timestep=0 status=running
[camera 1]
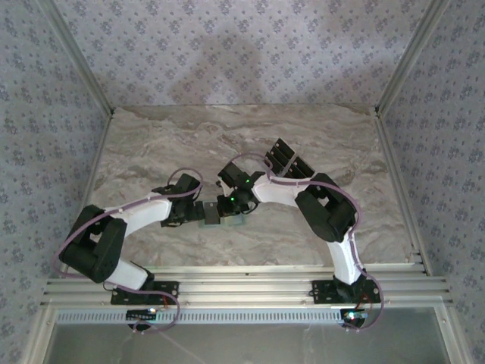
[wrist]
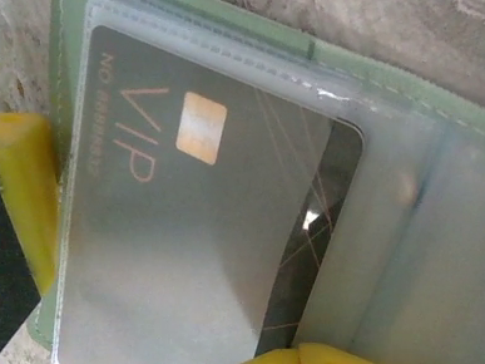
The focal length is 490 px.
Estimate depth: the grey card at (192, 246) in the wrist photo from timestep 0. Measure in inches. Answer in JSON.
{"value_in": 3.7}
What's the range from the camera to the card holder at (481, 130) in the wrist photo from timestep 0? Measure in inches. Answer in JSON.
{"value_in": 2.7}
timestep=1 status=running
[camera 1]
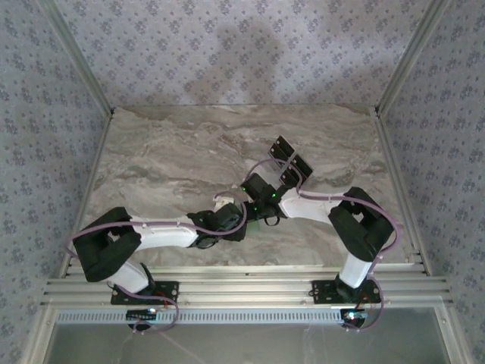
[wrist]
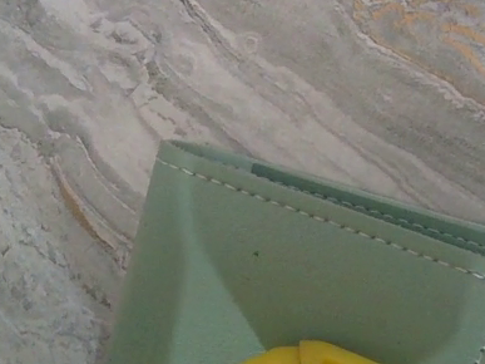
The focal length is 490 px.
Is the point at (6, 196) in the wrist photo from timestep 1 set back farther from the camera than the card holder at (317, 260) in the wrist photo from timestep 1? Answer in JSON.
{"value": true}
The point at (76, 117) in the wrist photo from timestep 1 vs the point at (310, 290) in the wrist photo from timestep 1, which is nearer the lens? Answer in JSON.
{"value": "point at (310, 290) in the wrist photo from timestep 1"}
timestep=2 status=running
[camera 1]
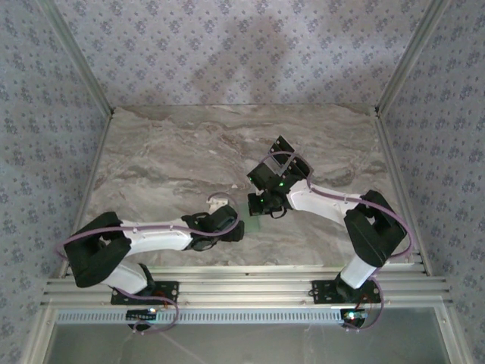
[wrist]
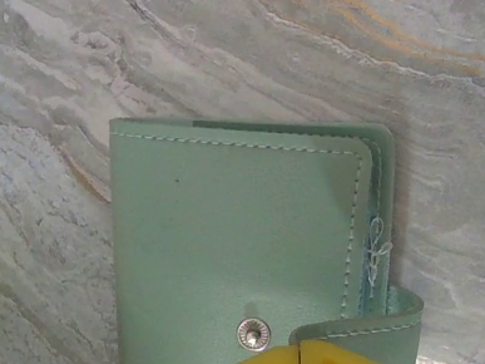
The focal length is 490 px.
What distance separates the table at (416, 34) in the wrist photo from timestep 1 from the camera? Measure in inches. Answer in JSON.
{"value_in": 3.8}
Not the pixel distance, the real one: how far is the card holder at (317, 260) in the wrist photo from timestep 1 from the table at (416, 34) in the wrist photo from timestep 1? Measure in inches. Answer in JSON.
{"value_in": 2.0}
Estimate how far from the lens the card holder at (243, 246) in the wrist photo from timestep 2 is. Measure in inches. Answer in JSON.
{"value_in": 4.9}
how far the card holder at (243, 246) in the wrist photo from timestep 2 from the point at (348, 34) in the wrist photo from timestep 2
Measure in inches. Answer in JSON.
{"value_in": 2.4}
